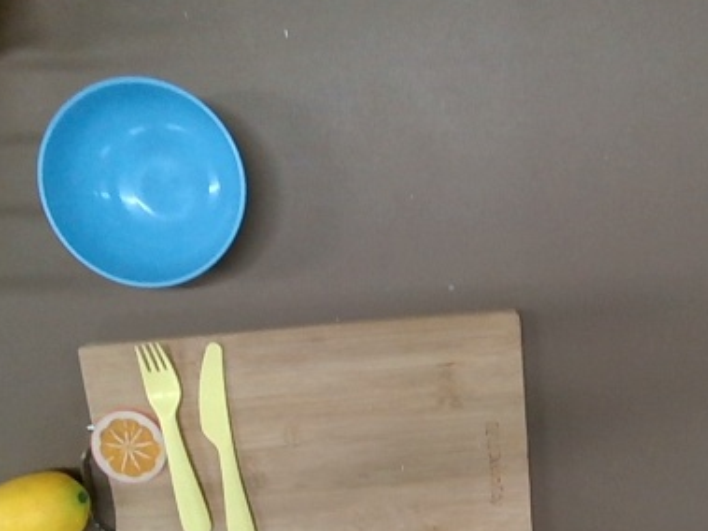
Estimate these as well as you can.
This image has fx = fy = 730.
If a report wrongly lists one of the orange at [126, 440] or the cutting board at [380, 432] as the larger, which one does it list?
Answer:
the orange
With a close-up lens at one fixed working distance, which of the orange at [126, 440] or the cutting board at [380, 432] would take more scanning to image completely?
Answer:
the cutting board
